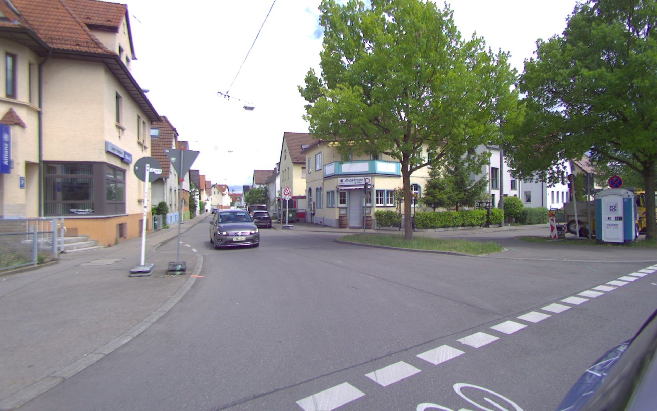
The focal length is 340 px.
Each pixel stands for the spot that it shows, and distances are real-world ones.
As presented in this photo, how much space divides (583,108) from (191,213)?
52569 millimetres

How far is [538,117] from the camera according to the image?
14855mm

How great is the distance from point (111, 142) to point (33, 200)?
357cm

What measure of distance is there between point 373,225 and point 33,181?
1945 cm

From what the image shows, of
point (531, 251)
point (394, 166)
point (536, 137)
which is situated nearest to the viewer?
point (531, 251)

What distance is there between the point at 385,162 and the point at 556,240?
503 inches

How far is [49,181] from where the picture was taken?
14417mm

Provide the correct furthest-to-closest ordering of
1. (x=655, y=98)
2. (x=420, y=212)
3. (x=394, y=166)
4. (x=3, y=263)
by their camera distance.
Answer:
(x=394, y=166) > (x=420, y=212) > (x=655, y=98) > (x=3, y=263)

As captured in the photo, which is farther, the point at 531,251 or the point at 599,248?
the point at 599,248

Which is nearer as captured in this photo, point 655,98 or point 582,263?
point 582,263

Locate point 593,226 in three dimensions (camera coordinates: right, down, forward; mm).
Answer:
(12311, 1114, 15542)

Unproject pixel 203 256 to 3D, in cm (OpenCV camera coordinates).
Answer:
(-401, 174, 1130)

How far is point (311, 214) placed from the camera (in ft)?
108

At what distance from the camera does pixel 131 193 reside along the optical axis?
716 inches

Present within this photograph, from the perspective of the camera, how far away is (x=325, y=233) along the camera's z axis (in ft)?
71.8

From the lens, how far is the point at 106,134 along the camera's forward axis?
14.2 meters

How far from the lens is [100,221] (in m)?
13.9

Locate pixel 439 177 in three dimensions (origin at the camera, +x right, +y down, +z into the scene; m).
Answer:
(8.74, -1.77, 25.67)

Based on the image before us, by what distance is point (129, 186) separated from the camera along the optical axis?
698 inches

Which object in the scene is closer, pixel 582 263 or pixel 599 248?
pixel 582 263

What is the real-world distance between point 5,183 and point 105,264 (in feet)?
19.7

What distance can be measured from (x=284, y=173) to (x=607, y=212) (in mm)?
37381

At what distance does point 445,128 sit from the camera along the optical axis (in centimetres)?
1264
